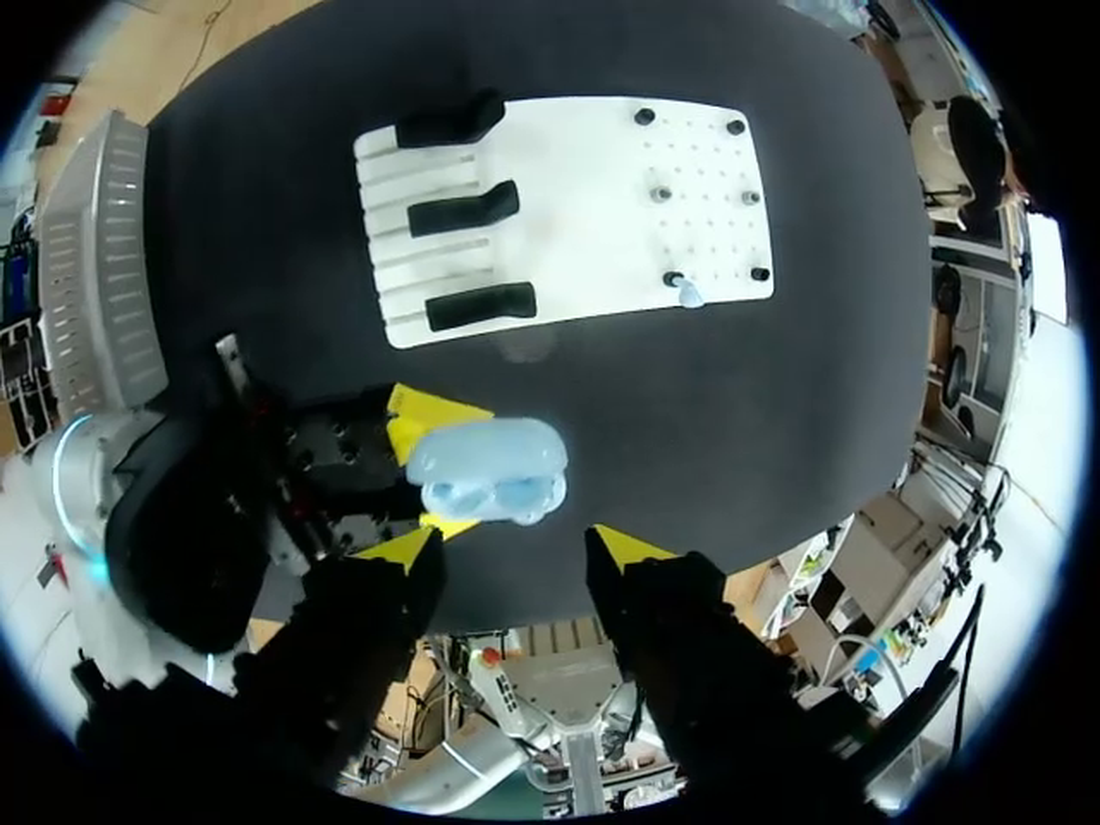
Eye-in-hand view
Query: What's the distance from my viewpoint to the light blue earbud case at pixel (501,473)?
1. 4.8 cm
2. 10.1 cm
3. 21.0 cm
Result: 2
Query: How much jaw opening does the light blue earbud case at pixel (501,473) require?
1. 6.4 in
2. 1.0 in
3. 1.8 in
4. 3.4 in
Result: 3
